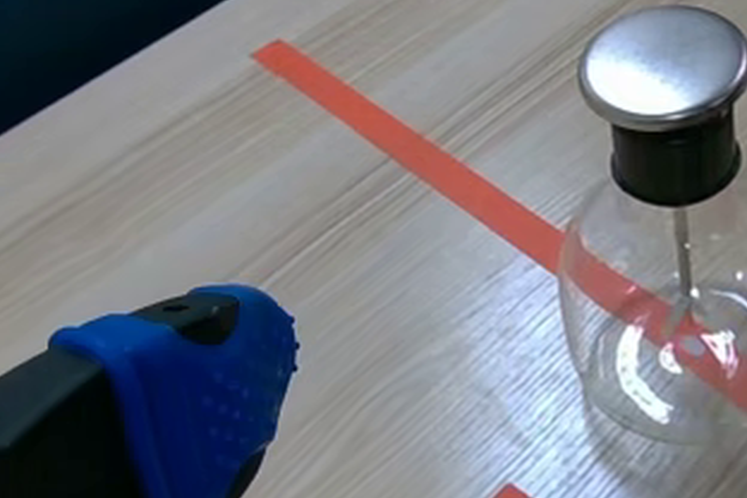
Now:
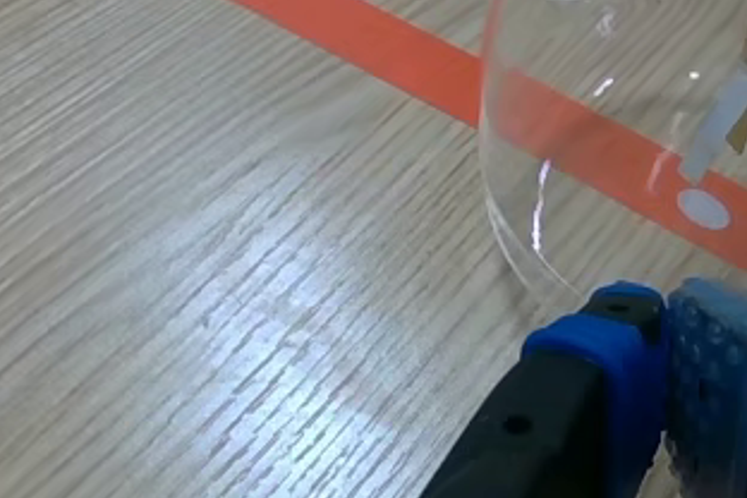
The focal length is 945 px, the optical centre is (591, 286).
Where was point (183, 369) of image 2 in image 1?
[435, 412]
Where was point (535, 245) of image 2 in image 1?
[599, 363]
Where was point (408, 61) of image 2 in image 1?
[557, 254]
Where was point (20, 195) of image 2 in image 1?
[372, 323]
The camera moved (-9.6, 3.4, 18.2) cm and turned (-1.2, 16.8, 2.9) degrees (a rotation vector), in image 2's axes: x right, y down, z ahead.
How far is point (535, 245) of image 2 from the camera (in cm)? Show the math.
In image 1: (599, 363)
Lens distortion: small
Without the rotation = (599, 363) rotated by (1.2, -16.8, -2.9) degrees = (318, 352)
Disparity in x = 318 − 535 = -217 px
Pixels from centre = 318 − 591 = -273 px
Depth = (focal length × move right − pixels from centre × move ahead) ÷ disparity = (945 × (-9.6) − (-273) × 18.2) ÷ (-217) = (-9072 − (-4968.6)) ÷ (-217) = -4103.4 ÷ (-217) = 18.9 cm
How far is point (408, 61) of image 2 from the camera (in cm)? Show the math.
In image 1: (557, 254)
Lens distortion: small
Without the rotation = (557, 254) rotated by (1.2, -16.8, -2.9) degrees = (266, 241)
Disparity in y = 241 − 61 = 180 px
Pixels from centre = 241 − 286 = -45 px
Depth = (focal length × move down − pixels from centre × move ahead) ÷ disparity = (945 × 3.4 − (-45) × 18.2) ÷ 180 = (3213 − (-819)) ÷ 180 = 4032 ÷ 180 = 22.4 cm
